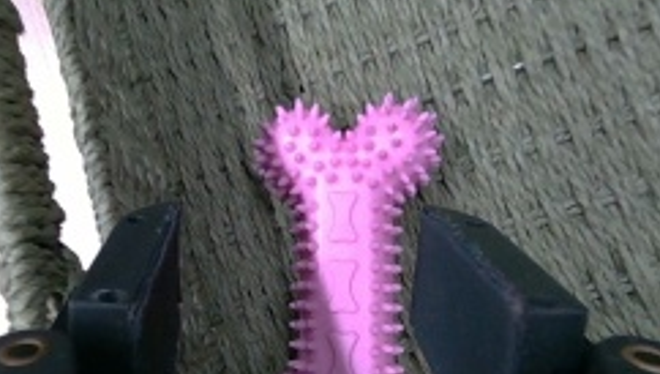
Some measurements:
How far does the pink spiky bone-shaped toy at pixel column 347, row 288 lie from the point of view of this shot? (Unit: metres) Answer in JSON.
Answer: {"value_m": 0.177}
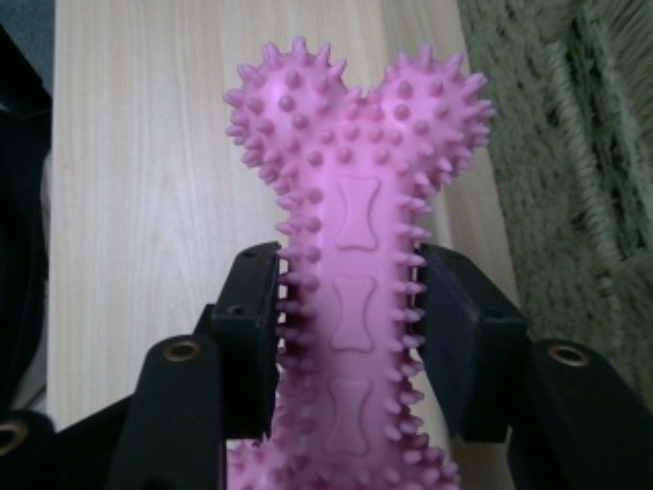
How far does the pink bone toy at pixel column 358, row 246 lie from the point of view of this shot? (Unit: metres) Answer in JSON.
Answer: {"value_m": 0.078}
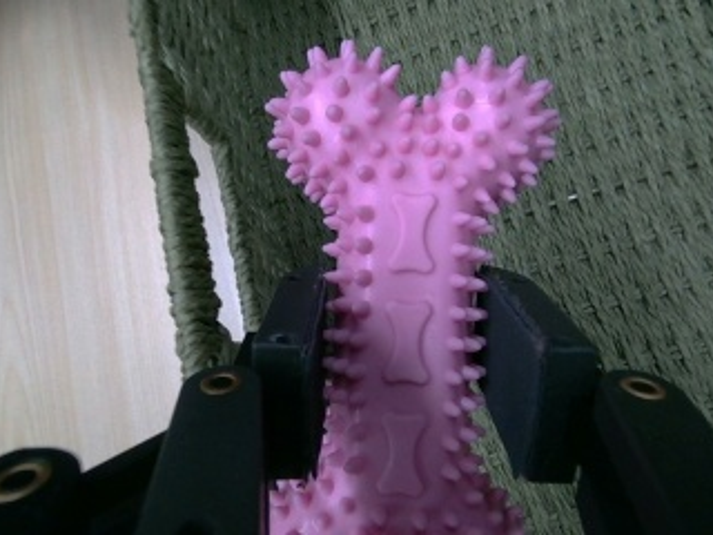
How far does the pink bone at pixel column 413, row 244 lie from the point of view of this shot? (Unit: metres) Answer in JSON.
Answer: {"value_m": 0.078}
